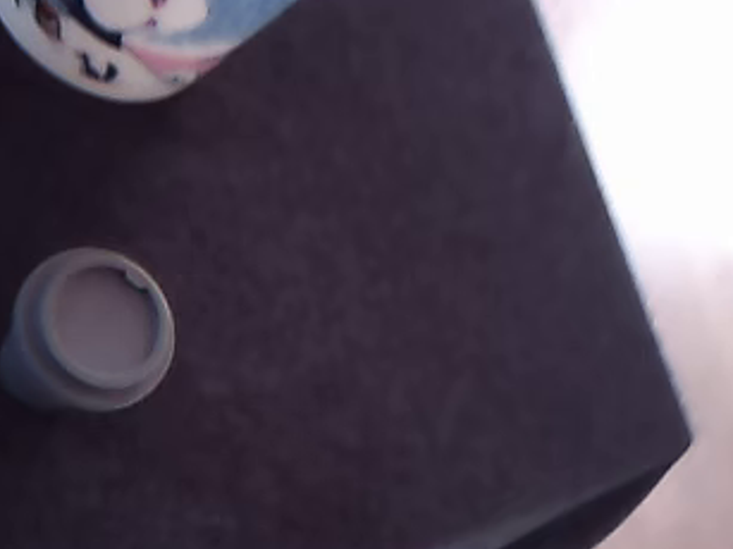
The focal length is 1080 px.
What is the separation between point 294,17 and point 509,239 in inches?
4.09

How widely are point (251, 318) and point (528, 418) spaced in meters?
0.106

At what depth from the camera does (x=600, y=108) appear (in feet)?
5.812

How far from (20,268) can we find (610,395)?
0.212 meters

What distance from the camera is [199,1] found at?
9.95 inches

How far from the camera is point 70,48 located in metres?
0.278

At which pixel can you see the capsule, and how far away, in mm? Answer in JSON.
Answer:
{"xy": [87, 328], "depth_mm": 227}

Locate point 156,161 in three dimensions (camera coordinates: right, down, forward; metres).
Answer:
(-0.059, -0.032, 0.301)

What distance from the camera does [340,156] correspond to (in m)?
0.344

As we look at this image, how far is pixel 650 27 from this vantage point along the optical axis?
1946 millimetres

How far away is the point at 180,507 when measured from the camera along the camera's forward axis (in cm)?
27.1

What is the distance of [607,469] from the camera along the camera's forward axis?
37.1cm

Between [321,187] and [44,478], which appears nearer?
[44,478]

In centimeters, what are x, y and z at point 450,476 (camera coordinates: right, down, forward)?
(2.5, 6.1, 32.8)

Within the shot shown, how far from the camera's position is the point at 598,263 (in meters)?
0.402

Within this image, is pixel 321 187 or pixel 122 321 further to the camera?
pixel 321 187

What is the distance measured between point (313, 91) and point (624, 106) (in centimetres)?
154.8
